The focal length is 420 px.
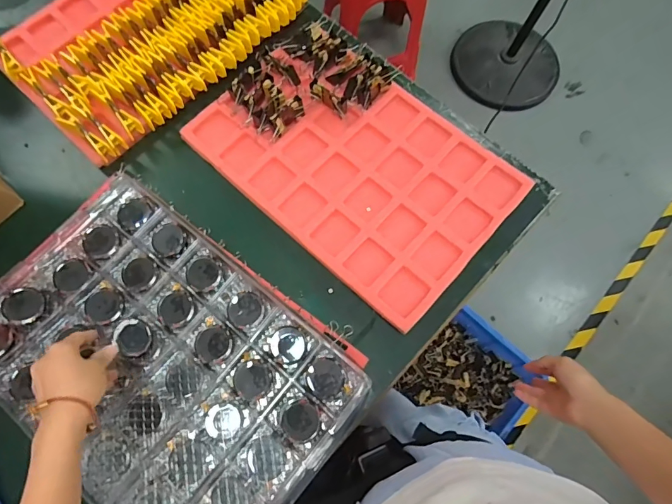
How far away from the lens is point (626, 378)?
1488mm

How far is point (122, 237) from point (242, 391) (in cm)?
26.5

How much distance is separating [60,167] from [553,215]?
1.572m

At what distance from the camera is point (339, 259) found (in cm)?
64.7

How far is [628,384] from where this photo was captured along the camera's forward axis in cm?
148.9

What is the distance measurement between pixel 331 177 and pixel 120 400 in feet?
1.452

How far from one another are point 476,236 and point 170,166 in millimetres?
521

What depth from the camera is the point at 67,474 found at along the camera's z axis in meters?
0.320

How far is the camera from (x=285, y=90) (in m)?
0.721

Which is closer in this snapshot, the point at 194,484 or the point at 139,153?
the point at 194,484

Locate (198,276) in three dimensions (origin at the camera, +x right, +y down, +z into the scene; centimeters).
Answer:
(-18.0, 3.2, 53.7)

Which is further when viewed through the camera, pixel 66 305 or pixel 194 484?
pixel 66 305

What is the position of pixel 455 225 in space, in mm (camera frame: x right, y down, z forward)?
(188, -42, 683)

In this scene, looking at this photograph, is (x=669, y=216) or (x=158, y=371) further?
(x=669, y=216)

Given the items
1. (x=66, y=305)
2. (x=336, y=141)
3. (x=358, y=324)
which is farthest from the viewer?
(x=336, y=141)

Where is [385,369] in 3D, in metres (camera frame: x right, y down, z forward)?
(0.073, 0.175, 0.636)

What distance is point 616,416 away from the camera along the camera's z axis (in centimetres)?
47.4

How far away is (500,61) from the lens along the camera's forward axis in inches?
68.25

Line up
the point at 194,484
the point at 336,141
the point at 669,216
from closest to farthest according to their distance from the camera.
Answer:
the point at 194,484, the point at 336,141, the point at 669,216

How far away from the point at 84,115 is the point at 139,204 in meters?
0.240

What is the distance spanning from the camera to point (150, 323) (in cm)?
52.6

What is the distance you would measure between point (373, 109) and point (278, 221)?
0.862 feet

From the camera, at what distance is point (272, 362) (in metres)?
0.519
